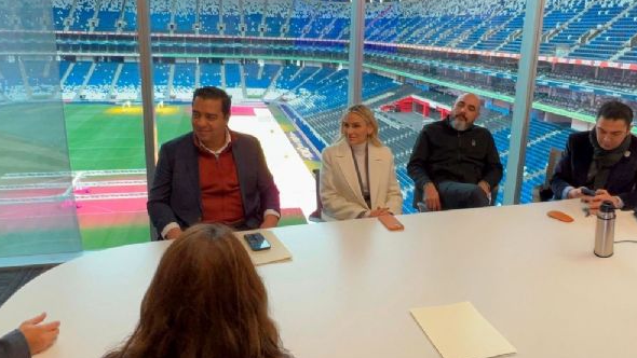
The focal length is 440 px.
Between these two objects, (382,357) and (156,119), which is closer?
(382,357)

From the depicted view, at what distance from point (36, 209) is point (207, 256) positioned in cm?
320

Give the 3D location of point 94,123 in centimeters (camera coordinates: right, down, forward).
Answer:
(-311, -79, 623)

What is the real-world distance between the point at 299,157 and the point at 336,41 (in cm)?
260

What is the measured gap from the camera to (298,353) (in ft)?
4.15

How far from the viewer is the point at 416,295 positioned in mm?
1534

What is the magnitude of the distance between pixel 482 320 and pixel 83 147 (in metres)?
7.65

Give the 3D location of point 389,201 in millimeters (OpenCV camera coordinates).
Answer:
(428, 125, 2640)

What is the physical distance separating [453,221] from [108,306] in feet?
4.99

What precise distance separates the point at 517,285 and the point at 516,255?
0.84 ft

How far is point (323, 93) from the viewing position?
5216 mm

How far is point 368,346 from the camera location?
1.29 metres

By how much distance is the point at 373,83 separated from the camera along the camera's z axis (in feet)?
12.0

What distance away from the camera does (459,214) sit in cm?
227

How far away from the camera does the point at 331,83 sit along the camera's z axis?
13.9ft

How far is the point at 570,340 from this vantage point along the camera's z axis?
4.34 ft

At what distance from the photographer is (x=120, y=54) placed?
3.15 meters

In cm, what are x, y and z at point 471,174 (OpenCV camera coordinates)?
(108, -4, 307)

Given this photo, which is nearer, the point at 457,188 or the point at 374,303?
the point at 374,303

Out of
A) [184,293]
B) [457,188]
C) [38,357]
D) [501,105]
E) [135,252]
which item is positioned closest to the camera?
[184,293]

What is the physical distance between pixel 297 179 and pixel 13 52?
3182 mm

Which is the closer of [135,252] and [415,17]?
[135,252]

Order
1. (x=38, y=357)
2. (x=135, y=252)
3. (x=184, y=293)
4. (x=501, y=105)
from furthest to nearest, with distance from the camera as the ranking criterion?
(x=501, y=105)
(x=135, y=252)
(x=38, y=357)
(x=184, y=293)
